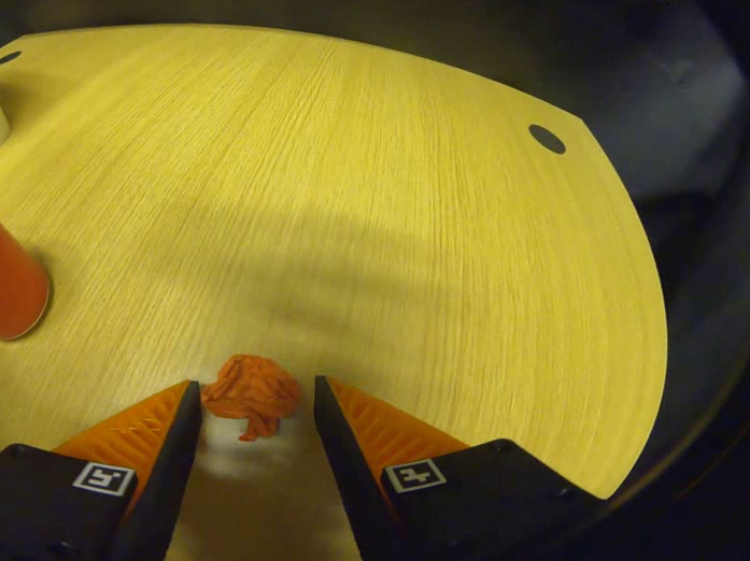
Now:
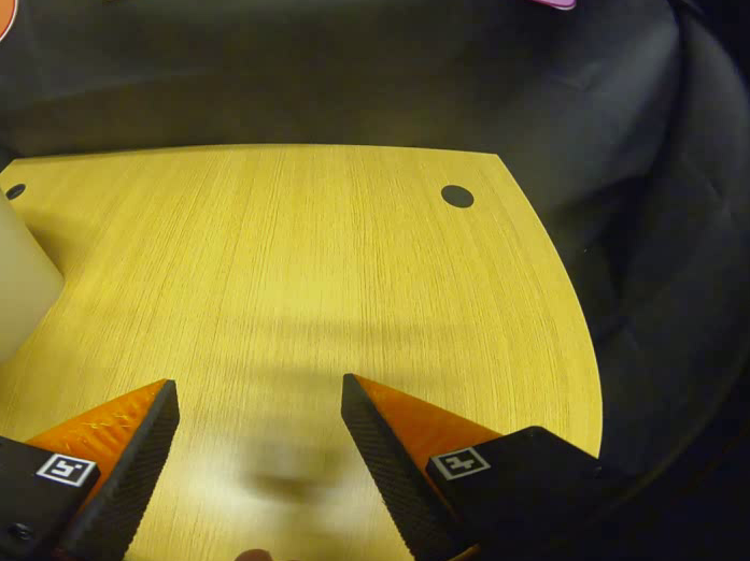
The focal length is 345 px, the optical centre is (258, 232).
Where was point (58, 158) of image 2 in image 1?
[67, 32]
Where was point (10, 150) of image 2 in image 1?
[23, 27]
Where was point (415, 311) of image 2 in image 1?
[503, 257]
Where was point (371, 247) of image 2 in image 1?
[444, 157]
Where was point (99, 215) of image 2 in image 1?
[84, 72]
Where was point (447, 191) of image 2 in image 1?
[534, 129]
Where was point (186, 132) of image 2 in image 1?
[221, 6]
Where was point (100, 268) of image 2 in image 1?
[55, 126]
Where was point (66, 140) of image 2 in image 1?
[80, 9]
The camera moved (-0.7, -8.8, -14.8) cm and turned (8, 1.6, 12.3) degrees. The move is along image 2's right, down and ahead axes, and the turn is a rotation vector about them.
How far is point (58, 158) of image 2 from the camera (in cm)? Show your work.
Same point in image 1: (67, 32)
Lens distortion: too large to triangulate
Depth by eye ≈ 66.3 cm
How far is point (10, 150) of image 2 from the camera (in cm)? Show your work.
Same point in image 1: (23, 27)
Lens distortion: too large to triangulate
Depth by eye ≈ 64.0 cm
